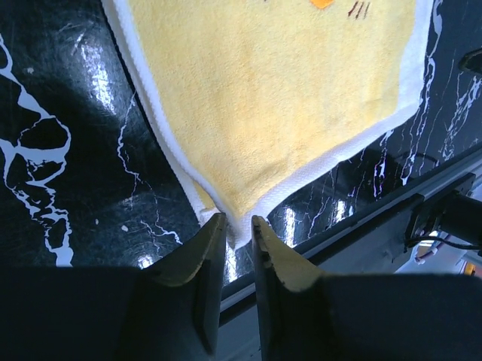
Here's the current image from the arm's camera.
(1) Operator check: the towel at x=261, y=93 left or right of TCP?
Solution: right
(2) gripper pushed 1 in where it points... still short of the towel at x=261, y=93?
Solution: yes
